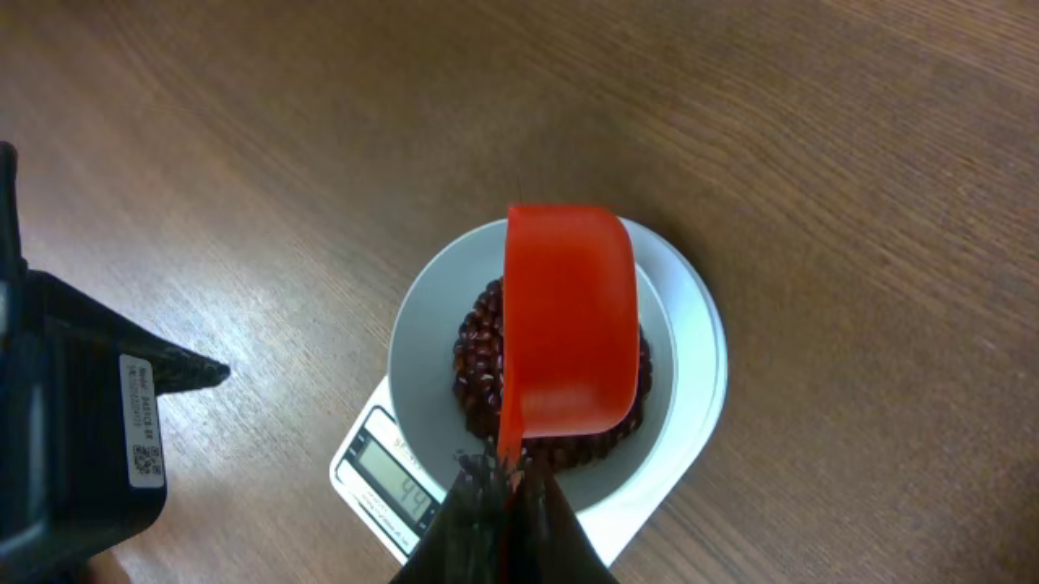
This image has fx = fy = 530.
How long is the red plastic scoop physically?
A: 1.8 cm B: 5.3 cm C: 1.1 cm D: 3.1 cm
B: 5.3 cm
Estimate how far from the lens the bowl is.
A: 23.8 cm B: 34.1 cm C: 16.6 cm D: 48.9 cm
A: 23.8 cm
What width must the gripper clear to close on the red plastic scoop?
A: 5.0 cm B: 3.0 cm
B: 3.0 cm
